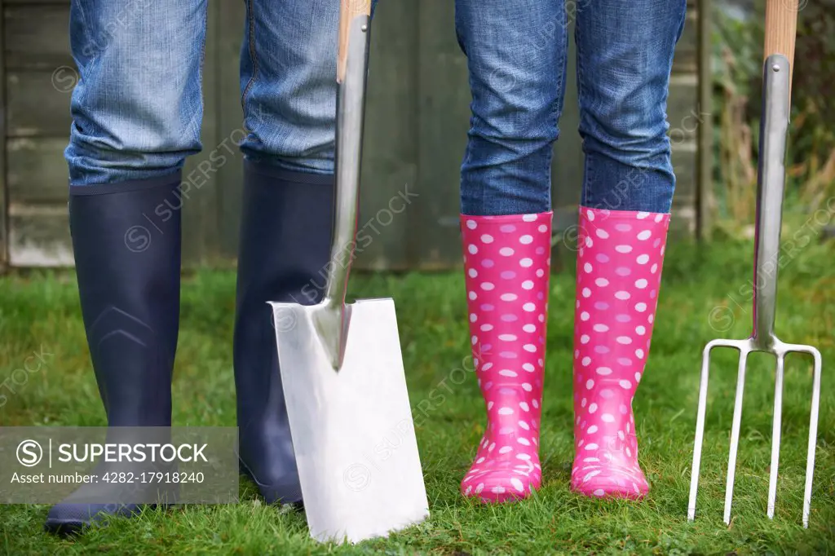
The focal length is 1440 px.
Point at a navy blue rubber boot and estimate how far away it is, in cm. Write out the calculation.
Pixel: (125, 311)
Edge pixels: (105, 518), (135, 183)
Apparent size = sqrt((135 - 105)^2 + (518 - 183)^2) = 336 px
Real size: about 39.9 cm
Depth = focal length * real size / apparent size = 1440 * 39.9 / 336 = 171.0 cm
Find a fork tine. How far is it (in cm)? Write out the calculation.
Pixel: (811, 430)
Edge pixels: (805, 527), (816, 350)
Apparent size = sqrt((816 - 805)^2 + (527 - 350)^2) = 177 px
Real size: about 20.5 cm
Depth = focal length * real size / apparent size = 1440 * 20.5 / 177 = 166.8 cm
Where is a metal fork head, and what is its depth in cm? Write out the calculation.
Pixel: (737, 417)
Edge pixels: (729, 522), (770, 336)
Apparent size = sqrt((770 - 729)^2 + (522 - 336)^2) = 190 px
Real size: about 22.4 cm
Depth = focal length * real size / apparent size = 1440 * 22.4 / 190 = 169.8 cm
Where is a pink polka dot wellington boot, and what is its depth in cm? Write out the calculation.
Pixel: (509, 347)
Edge pixels: (506, 500), (509, 217)
Apparent size = sqrt((509 - 506)^2 + (500 - 217)^2) = 283 px
Real size: about 35.7 cm
Depth = focal length * real size / apparent size = 1440 * 35.7 / 283 = 181.7 cm
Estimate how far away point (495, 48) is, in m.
1.752
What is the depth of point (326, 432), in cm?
164.8
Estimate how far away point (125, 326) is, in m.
1.704
